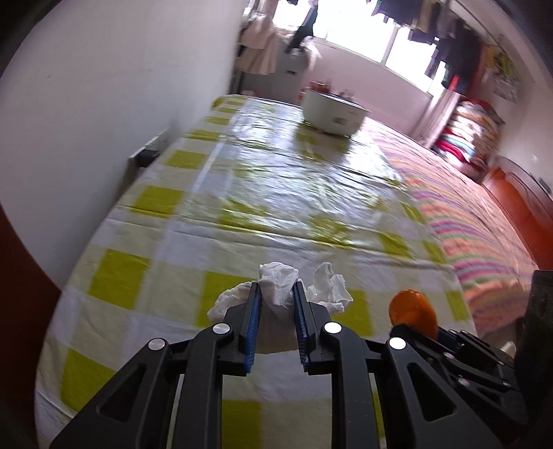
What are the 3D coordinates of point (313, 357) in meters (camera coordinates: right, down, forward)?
(0.013, 0.044, 0.066)

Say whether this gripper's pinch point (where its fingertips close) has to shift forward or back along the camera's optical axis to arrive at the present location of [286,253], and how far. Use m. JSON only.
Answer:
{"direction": "forward", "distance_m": 0.098}

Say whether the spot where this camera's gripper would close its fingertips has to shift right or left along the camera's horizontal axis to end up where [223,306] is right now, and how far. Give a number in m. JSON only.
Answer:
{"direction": "left", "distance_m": 0.032}

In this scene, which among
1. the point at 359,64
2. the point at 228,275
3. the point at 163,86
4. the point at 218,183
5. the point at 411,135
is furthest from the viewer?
the point at 411,135

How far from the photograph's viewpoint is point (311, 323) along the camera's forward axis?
0.268 feet

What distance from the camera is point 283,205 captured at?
11.20 inches

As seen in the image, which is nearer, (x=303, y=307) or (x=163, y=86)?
(x=303, y=307)

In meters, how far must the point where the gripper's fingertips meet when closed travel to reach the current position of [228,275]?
0.075

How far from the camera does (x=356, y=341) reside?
6.8 centimetres

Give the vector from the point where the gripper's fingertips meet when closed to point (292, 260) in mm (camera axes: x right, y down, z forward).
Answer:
(17, -8, 93)

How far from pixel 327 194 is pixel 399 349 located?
0.975ft

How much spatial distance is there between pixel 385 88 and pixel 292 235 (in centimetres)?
280.2

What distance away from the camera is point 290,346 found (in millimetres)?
113

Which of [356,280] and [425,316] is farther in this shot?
[356,280]

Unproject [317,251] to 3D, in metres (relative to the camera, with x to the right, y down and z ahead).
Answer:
(0.047, 0.020, 0.241)

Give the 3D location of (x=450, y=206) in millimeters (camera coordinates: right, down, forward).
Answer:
(537, -87, 489)

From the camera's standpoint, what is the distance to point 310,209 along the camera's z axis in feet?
0.967

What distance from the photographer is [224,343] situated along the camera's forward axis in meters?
0.071

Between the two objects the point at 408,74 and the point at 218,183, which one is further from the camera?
the point at 408,74

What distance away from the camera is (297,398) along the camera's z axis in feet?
0.418

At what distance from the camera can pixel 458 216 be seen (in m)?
0.459

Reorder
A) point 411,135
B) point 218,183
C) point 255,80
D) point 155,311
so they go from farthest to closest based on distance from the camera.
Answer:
point 411,135 > point 255,80 > point 218,183 > point 155,311

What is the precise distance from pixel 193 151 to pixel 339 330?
0.358 metres

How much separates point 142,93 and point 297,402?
0.688 meters

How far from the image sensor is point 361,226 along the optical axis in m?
0.298

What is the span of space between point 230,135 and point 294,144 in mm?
147

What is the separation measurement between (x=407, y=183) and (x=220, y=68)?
1.132 meters
